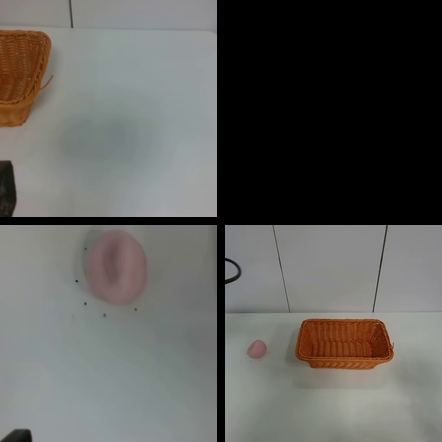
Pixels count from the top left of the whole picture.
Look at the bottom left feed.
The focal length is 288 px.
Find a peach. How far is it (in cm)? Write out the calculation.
Location: (116, 266)
Edges: (85, 267), (146, 267)
Size in the image = 146 − 85 = 61 px
Real size ≈ 7.5 cm
Depth = focal length × real size ÷ size in the image = 288 × 7.5 ÷ 61 = 35.4 cm
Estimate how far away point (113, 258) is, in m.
0.327
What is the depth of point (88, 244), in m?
0.369
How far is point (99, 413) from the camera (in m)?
0.351
